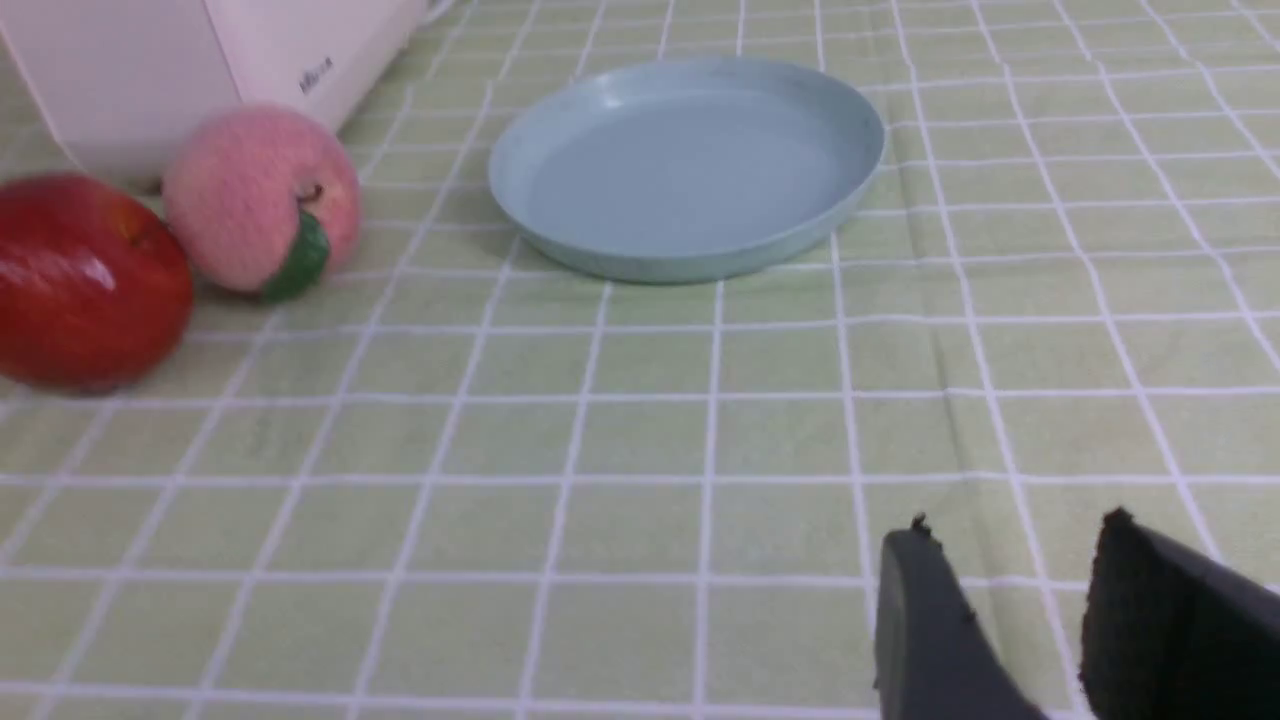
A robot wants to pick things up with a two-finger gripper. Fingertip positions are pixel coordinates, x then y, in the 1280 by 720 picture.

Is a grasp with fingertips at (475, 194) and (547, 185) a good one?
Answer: Yes

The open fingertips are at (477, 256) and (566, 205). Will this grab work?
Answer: Yes

